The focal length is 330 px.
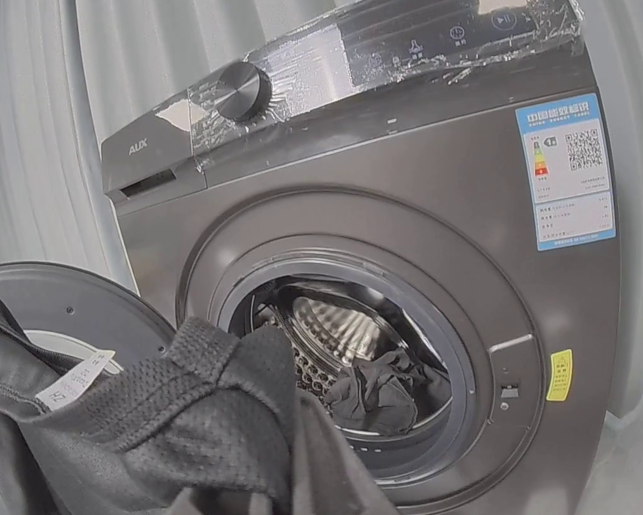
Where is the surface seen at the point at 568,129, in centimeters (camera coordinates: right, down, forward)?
(19.1, -9.0, 21.1)

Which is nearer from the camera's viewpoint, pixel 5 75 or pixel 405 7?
pixel 405 7

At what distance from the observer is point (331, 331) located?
71.5 centimetres

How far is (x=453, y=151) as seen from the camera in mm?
251

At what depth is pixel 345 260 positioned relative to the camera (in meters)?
0.33

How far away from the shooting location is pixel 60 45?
0.95 m

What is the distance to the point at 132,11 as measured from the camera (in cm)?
80.4

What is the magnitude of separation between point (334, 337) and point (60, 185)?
141.9 centimetres

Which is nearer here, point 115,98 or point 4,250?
point 115,98

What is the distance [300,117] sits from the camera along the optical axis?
11.10 inches

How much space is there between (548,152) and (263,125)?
0.806 feet

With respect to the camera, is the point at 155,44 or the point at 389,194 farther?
the point at 155,44

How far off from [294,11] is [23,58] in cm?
167.5

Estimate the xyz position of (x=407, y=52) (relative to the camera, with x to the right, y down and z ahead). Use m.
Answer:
(0.073, -0.160, 0.231)

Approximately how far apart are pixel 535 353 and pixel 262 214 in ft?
0.99

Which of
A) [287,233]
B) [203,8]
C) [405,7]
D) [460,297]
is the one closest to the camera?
[405,7]

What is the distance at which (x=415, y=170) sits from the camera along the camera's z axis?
0.27 meters

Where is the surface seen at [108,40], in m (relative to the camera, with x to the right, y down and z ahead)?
(-0.751, -0.773, 0.872)

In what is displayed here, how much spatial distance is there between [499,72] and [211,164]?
292mm

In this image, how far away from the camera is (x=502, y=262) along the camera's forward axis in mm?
266

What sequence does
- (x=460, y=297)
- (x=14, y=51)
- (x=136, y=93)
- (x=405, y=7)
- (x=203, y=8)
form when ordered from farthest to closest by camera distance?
(x=14, y=51) > (x=136, y=93) > (x=203, y=8) > (x=460, y=297) > (x=405, y=7)

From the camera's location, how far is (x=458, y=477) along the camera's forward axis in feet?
1.16

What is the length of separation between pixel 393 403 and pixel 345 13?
520mm
